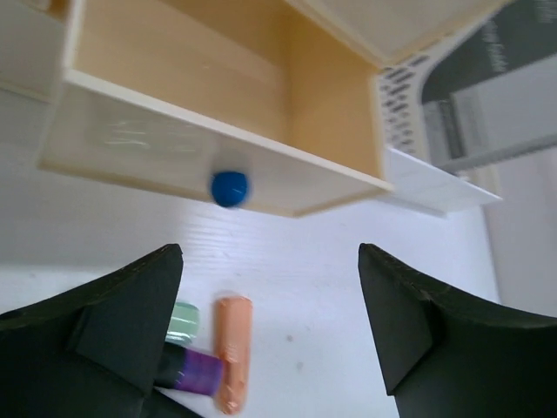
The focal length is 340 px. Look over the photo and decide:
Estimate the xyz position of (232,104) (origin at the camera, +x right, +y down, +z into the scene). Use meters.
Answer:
(-0.030, -0.068, 0.212)

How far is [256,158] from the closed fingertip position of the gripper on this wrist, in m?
0.041

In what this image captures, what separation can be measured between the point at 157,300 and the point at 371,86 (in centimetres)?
15.8

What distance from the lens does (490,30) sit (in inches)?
15.41

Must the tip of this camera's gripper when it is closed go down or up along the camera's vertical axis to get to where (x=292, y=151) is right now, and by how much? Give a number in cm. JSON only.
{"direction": "up", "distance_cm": 4.1}

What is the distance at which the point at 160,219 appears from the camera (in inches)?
9.98

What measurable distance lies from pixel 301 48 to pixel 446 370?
227 millimetres

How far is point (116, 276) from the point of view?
104mm

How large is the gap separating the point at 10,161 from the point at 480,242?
2.427 feet

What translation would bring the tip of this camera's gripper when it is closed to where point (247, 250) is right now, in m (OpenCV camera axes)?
(-0.023, 0.016, 0.150)

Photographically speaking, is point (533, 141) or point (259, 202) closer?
point (259, 202)

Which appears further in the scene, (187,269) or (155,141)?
(187,269)

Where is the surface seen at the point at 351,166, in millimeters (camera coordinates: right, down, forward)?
(40, -27, 193)

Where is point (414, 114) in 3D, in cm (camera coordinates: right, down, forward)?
(15.7, -11.7, 39.8)

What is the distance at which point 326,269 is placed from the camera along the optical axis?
0.361 meters

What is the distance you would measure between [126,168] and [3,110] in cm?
12.7

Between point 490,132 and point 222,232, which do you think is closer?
point 222,232

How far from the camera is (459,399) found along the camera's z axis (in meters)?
0.069

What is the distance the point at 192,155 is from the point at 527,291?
0.737 meters

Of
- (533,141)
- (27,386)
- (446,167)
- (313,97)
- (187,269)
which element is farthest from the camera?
(446,167)

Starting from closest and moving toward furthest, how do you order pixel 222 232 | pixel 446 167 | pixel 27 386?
pixel 27 386 < pixel 222 232 < pixel 446 167

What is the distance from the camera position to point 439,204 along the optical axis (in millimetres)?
531

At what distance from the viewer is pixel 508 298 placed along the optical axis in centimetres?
66.3

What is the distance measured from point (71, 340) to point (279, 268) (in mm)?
250

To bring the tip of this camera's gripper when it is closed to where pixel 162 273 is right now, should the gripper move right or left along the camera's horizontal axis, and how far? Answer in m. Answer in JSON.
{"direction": "left", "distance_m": 0.038}

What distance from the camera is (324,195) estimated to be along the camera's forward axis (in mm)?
183

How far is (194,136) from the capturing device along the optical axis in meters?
0.120
